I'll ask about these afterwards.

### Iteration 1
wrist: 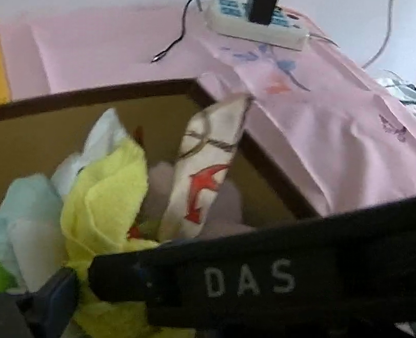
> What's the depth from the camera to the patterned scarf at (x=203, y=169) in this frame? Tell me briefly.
About 20.4 cm.
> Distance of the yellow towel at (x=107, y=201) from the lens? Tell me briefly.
The depth is 16.4 cm.
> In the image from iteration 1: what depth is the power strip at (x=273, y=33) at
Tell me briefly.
It's roughly 58.2 cm from the lens.

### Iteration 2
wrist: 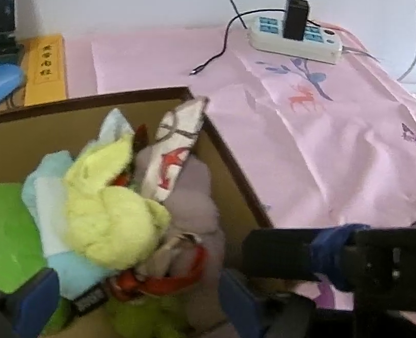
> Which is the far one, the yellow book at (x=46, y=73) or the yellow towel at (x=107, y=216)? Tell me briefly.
The yellow book lies farther out.
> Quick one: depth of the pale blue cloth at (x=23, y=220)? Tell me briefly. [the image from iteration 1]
Around 15.8 cm.
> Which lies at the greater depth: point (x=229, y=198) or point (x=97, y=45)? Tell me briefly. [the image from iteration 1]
Point (x=97, y=45), I'd say.
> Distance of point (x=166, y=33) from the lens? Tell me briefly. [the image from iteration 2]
Depth: 64.4 cm.
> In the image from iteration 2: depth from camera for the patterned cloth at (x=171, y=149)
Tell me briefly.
About 28.1 cm.
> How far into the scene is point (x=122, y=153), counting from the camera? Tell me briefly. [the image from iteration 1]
Roughly 19.6 cm from the viewpoint.
